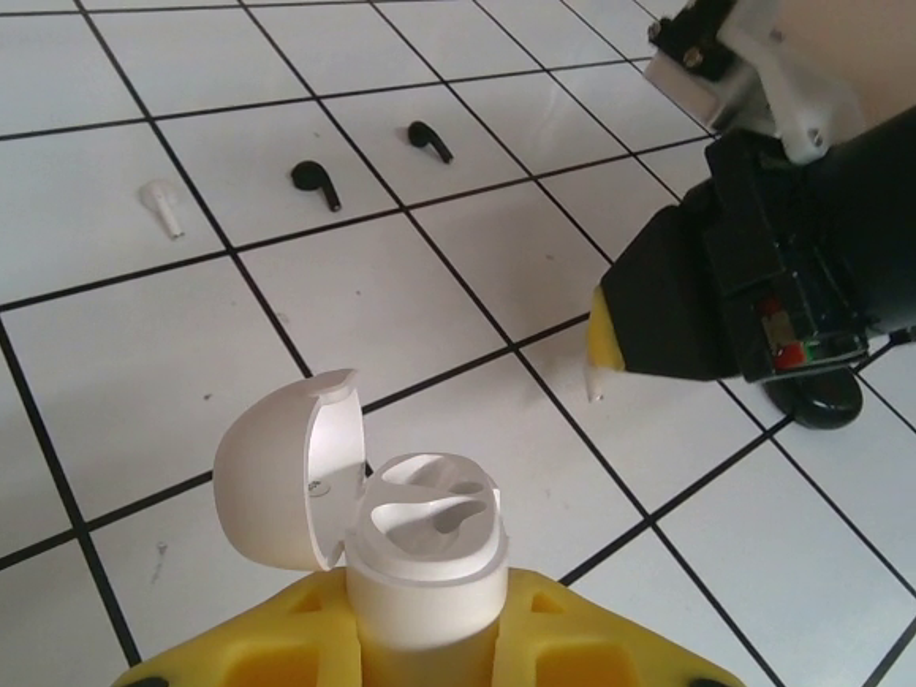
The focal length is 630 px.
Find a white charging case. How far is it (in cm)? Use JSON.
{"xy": [426, 554], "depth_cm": 7.7}
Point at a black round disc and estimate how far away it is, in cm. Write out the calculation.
Location: (815, 398)
Edges: (778, 409), (860, 395)
Apparent size = √((860 − 778)² + (409 − 395)²) = 83 px
True size ≈ 4.3 cm
Distance = focal length × true size / apparent size = 630 × 4.3 / 83 = 32.6 cm
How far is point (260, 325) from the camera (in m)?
0.272
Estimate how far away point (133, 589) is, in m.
0.202
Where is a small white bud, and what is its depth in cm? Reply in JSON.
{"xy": [160, 208], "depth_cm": 28.8}
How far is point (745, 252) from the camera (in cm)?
16.7
